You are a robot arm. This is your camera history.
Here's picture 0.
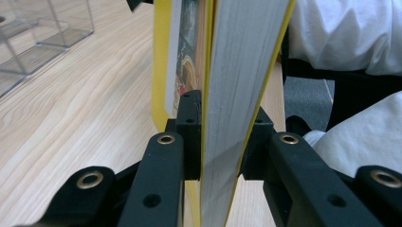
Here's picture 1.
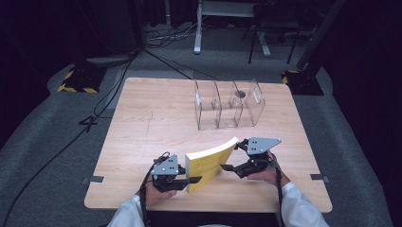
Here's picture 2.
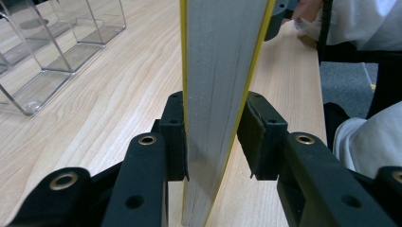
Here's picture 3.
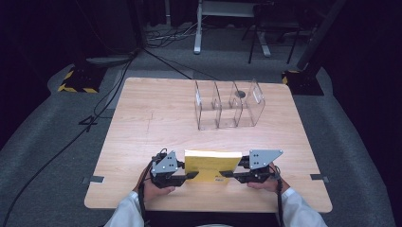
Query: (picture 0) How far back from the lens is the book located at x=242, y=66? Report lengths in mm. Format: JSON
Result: {"value_mm": 60}
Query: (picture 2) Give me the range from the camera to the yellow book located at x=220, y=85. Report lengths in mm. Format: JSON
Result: {"value_mm": 64}
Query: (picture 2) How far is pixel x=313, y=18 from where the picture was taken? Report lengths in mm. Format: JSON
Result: {"value_mm": 309}
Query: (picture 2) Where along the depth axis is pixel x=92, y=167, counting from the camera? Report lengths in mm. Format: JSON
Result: {"value_mm": 183}
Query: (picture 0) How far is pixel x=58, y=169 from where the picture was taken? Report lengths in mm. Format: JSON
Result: {"value_mm": 172}
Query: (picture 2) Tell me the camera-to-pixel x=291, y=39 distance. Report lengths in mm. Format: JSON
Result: {"value_mm": 350}
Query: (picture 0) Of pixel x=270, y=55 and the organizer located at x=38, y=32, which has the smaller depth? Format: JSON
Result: {"value": "pixel x=270, y=55"}
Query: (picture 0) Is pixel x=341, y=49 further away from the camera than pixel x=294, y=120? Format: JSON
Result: {"value": false}
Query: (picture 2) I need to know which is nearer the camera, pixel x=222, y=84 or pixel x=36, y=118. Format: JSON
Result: {"value": "pixel x=222, y=84"}
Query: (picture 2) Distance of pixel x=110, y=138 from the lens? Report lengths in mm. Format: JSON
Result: {"value_mm": 205}
